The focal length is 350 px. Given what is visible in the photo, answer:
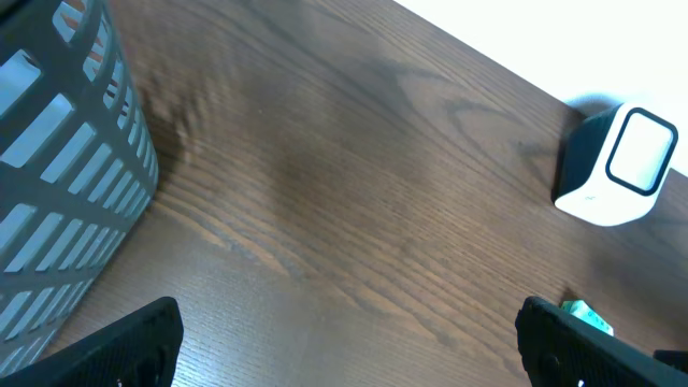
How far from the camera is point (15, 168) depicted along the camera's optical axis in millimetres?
147

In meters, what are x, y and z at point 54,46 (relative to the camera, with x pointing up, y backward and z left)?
(0.059, -0.138, 0.117)

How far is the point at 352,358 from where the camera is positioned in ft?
1.06

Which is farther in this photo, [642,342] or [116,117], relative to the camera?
[642,342]

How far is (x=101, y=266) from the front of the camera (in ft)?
0.92

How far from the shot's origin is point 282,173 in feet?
1.14

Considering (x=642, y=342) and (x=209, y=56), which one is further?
(x=642, y=342)

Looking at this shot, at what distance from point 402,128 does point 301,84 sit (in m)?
0.12

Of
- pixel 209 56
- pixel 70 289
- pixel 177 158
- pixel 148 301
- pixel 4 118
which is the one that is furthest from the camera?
pixel 209 56

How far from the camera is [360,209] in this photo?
1.176ft

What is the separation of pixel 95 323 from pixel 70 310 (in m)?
0.02

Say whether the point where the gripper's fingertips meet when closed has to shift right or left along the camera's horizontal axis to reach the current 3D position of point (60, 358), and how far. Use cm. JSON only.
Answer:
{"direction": "left", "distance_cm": 5.3}

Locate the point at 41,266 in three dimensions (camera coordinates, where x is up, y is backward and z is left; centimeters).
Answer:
(-4.1, -20.0, 17.7)

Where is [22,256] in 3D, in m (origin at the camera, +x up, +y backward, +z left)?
(-0.032, -0.179, 0.168)

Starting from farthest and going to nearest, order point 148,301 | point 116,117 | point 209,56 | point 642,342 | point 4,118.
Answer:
1. point 642,342
2. point 209,56
3. point 148,301
4. point 116,117
5. point 4,118

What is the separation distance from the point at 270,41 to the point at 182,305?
10.99 inches

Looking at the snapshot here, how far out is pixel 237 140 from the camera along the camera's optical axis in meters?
0.34

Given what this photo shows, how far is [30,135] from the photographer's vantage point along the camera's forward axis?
0.487 feet

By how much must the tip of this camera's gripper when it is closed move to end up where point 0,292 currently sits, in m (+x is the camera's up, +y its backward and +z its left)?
(-0.016, -0.081, 0.175)

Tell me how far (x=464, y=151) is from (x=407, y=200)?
0.10 m

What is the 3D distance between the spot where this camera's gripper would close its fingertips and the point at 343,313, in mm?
247

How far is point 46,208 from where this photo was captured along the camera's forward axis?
17.9 cm

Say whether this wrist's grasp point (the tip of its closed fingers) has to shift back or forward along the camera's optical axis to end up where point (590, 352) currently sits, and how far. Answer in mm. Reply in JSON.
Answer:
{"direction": "back", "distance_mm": 30}

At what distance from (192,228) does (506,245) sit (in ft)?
1.08

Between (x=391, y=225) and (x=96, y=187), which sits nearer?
(x=96, y=187)

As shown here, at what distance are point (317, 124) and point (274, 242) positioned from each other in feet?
0.43

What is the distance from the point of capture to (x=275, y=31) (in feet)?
1.25
